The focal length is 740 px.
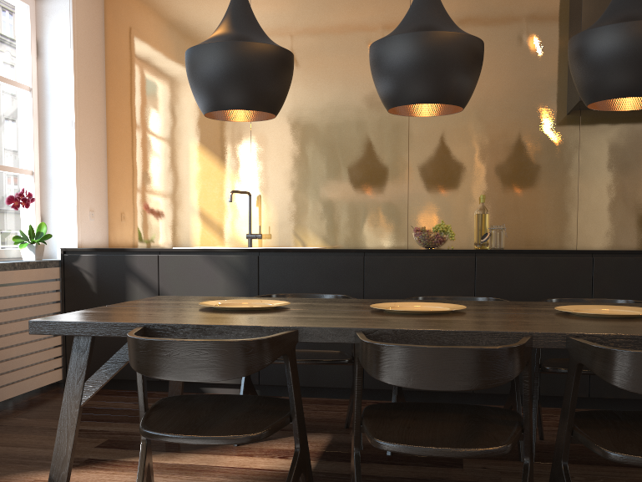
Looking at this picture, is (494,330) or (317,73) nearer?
(494,330)

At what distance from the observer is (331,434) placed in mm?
3518

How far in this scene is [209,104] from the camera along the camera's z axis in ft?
8.98

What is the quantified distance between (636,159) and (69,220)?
364cm

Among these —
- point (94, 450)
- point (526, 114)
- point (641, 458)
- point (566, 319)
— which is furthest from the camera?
point (526, 114)

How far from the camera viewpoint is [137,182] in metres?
5.26

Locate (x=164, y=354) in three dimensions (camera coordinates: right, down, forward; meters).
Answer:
(-0.43, 0.31, 2.00)

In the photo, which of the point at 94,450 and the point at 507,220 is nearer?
the point at 94,450

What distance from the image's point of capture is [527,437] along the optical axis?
2.11 m

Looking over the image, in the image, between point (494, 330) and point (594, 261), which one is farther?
point (594, 261)

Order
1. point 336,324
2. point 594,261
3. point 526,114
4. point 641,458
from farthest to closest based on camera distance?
point 526,114
point 594,261
point 336,324
point 641,458

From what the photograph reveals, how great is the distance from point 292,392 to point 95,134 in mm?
3486

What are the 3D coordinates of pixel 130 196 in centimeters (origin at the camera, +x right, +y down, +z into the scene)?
(-135, -31, 527)

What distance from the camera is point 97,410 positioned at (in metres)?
4.01

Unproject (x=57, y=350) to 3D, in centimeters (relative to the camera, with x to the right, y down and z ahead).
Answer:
(-165, 68, 456)

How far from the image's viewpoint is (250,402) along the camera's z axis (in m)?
2.39

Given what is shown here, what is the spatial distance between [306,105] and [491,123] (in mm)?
1220

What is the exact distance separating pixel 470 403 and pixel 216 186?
89.1 inches

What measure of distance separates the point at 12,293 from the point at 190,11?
2310 mm

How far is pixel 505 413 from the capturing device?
2.25 m

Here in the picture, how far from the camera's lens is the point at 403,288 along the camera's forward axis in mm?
4231

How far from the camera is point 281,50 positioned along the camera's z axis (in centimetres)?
273

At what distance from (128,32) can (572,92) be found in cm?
300
